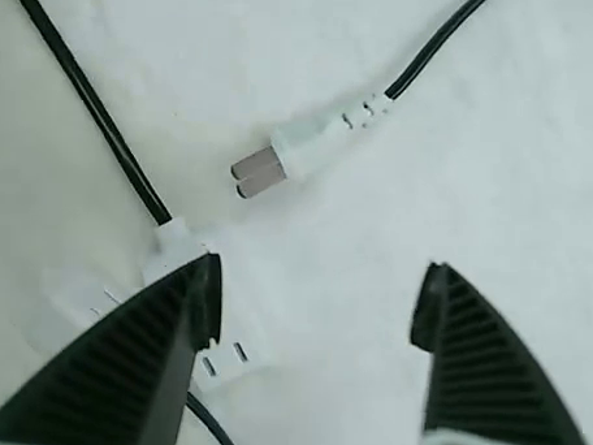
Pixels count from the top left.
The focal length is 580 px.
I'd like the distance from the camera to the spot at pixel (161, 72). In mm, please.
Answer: The spot at pixel (161, 72) sits about 196 millimetres away.
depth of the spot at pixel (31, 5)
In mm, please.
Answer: Depth: 192 millimetres.
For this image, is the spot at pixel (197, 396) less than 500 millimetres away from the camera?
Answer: yes
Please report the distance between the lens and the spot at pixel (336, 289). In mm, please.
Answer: Roughly 207 millimetres.
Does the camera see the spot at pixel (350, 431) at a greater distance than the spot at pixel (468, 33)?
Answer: yes
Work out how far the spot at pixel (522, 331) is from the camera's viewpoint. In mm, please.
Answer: The depth is 205 millimetres.
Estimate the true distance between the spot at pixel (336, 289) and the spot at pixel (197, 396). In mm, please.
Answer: I get 66 millimetres.
